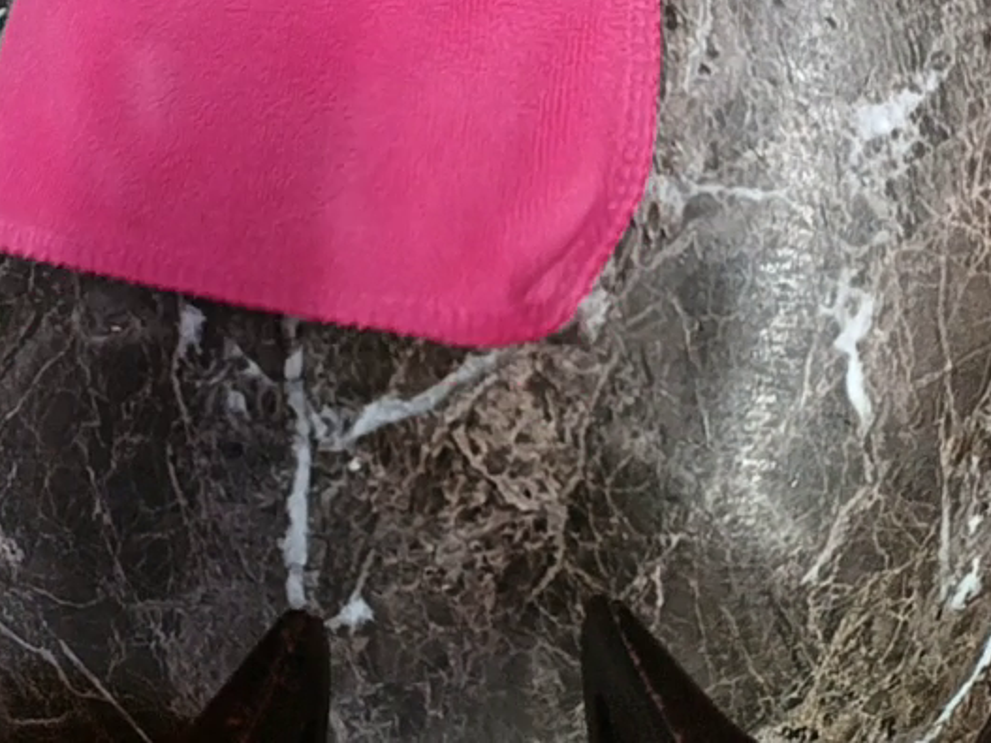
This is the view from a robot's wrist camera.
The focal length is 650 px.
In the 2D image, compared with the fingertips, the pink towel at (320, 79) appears higher.
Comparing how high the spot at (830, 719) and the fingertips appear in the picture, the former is lower.
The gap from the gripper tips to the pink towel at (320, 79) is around 0.10 metres.
